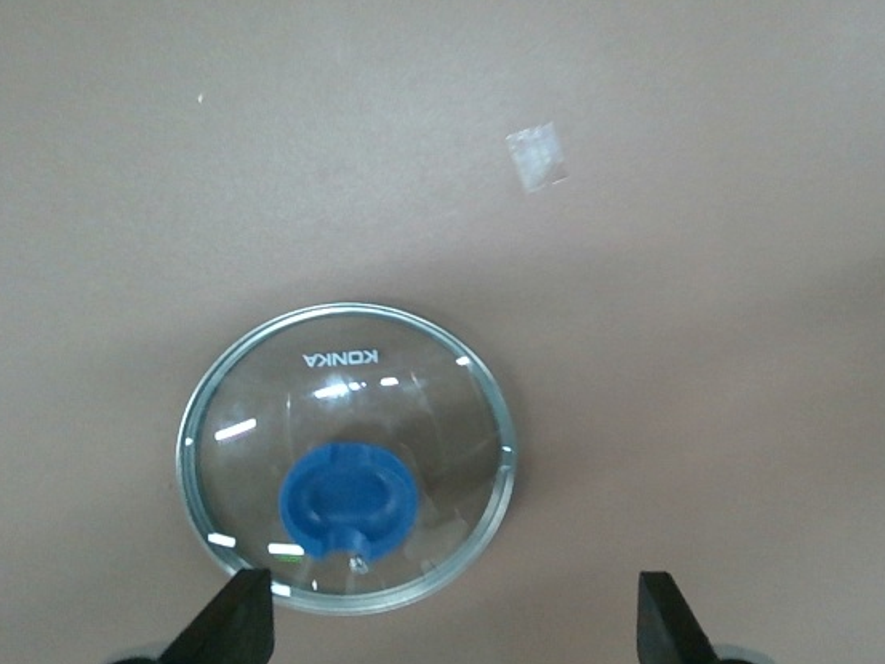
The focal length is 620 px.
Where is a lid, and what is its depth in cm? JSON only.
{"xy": [344, 445], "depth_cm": 29.1}
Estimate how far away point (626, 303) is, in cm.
33.8
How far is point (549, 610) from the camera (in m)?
0.37
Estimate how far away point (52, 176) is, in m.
0.28
